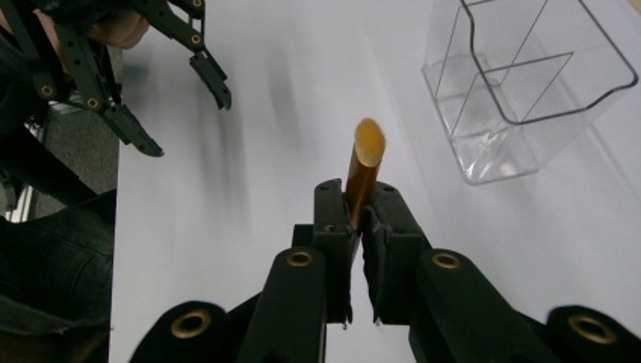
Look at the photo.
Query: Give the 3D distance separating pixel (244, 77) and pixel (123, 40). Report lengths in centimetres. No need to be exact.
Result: Close to 11 centimetres.
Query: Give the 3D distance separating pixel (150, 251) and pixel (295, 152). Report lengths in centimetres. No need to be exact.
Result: Close to 15 centimetres.
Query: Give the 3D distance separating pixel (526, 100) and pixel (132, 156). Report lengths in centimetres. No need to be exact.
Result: Close to 34 centimetres.
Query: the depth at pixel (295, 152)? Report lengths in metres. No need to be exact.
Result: The depth is 0.29 metres.
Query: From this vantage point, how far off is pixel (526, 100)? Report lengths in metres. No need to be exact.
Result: Its depth is about 0.24 metres.
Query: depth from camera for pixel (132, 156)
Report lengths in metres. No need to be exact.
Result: Maybe 0.31 metres.
